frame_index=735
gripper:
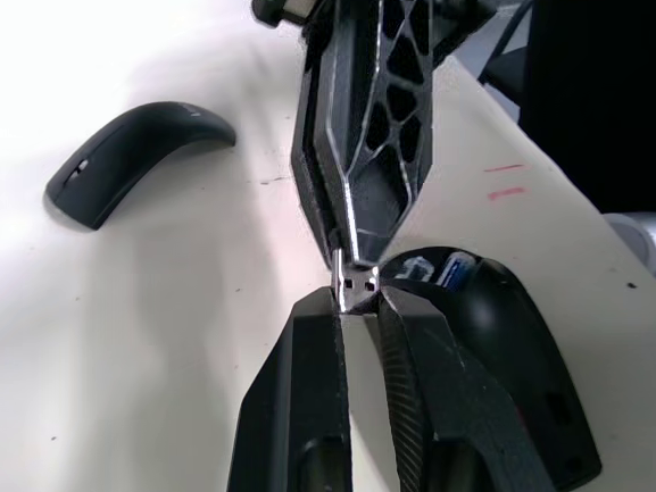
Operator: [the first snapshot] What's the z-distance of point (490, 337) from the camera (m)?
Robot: 0.156 metres
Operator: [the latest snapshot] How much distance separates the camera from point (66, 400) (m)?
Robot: 0.175 metres
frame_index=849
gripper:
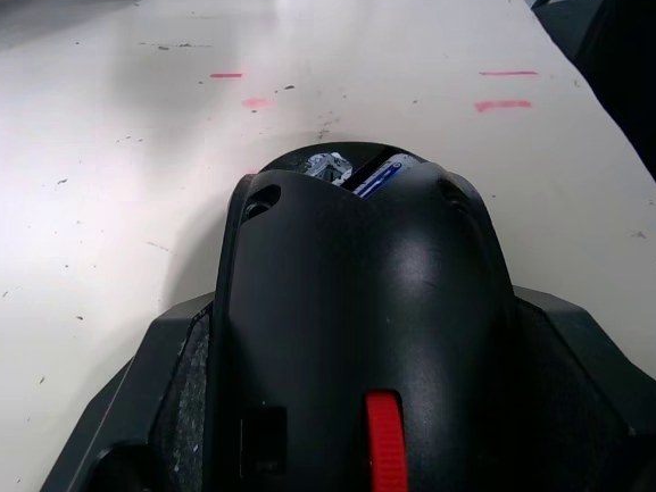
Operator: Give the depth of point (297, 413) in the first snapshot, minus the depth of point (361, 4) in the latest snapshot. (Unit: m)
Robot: -0.156 metres
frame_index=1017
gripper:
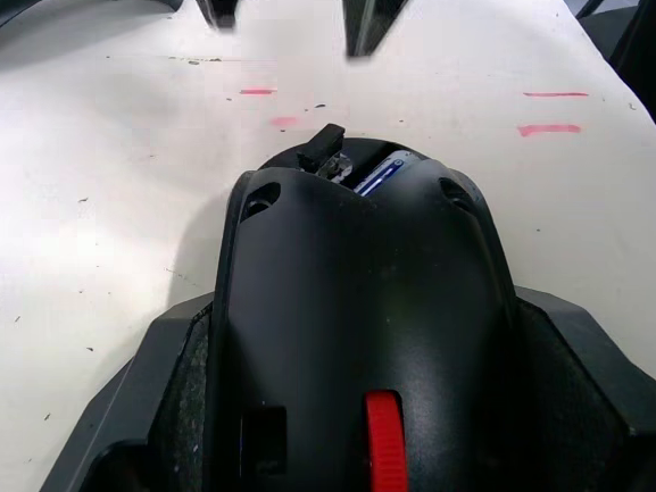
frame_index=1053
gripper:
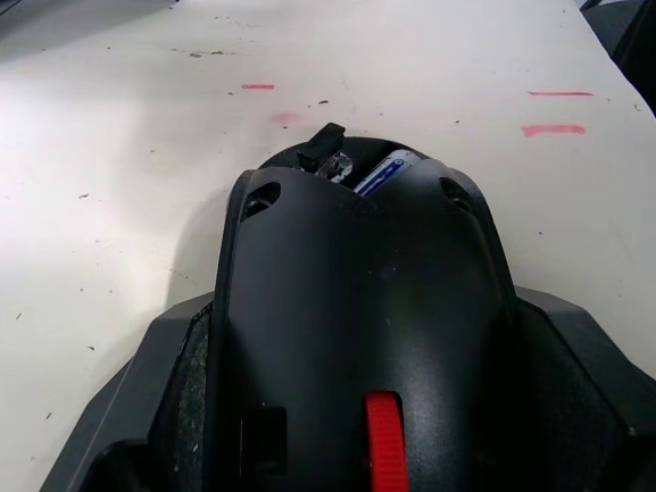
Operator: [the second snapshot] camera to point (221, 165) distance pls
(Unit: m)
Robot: 0.148 metres
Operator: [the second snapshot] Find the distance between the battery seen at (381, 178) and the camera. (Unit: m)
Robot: 0.103 metres
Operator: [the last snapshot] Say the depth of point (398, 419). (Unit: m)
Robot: 0.069 metres
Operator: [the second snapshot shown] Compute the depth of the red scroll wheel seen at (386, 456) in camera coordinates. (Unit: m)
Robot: 0.062 metres
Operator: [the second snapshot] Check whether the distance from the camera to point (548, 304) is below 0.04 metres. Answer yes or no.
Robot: no
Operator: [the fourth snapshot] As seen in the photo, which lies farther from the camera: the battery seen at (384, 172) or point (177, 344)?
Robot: the battery seen at (384, 172)
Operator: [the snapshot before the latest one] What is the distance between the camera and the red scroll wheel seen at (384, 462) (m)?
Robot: 0.071 metres
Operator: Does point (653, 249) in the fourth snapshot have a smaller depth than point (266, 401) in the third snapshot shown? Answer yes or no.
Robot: no
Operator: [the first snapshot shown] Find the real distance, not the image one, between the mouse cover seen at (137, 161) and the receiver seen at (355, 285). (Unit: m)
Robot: 0.198 metres
